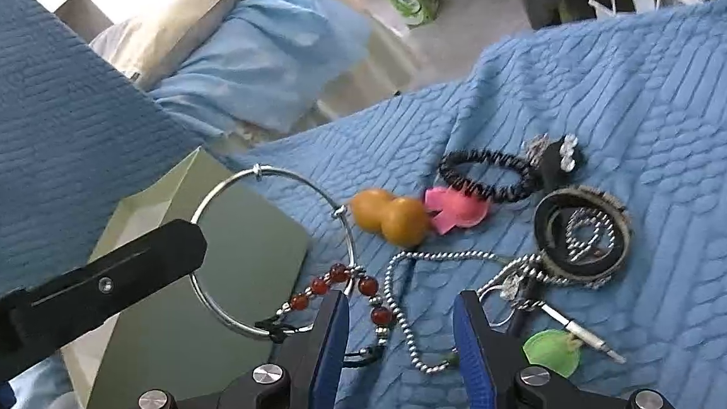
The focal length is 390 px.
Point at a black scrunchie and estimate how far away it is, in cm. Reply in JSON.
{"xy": [526, 186], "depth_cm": 19.1}
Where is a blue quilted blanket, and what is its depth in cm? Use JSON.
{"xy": [705, 126], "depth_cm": 15.9}
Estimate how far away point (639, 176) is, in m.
0.169
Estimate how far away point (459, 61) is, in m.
1.089
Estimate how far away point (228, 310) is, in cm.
21.6
